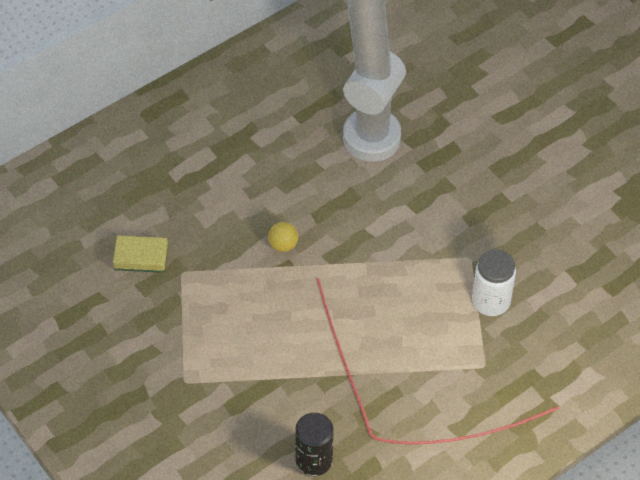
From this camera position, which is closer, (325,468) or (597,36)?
(325,468)

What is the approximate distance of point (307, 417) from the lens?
10.253 ft

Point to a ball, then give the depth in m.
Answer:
[283, 236], 3.422 m

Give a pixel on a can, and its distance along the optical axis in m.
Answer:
[314,444], 3.098 m

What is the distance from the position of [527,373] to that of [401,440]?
0.273 m

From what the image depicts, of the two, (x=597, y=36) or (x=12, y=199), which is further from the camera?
(x=597, y=36)

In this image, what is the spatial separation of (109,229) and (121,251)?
0.081 meters

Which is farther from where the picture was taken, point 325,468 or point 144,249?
point 144,249

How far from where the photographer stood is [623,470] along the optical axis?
408.8cm

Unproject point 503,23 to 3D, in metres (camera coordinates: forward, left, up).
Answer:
(3.793, -0.385, 0.455)

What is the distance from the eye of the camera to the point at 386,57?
3386mm

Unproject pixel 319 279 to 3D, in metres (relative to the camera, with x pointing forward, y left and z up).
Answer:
(3.425, 0.001, -0.075)

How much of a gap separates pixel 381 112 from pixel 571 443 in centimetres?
74.3

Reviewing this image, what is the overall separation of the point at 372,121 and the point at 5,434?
1227mm

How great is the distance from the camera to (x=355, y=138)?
3.576 meters

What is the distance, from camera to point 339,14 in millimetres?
3804

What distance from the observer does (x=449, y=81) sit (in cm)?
370.4

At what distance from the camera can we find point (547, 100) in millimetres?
3678

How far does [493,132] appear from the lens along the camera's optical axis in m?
3.631
